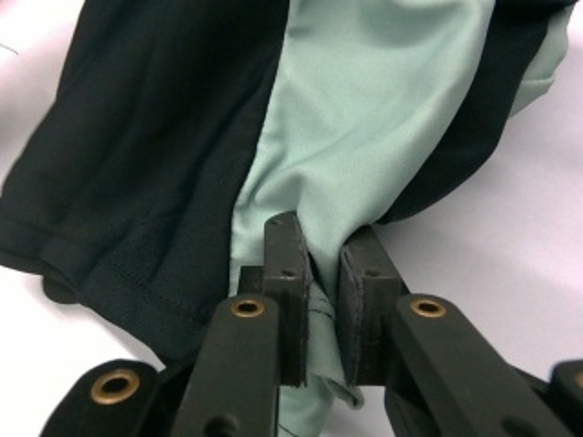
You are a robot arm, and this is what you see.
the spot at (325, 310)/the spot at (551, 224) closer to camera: the spot at (325, 310)
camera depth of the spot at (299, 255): 8 centimeters
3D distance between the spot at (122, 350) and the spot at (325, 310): 10 centimeters
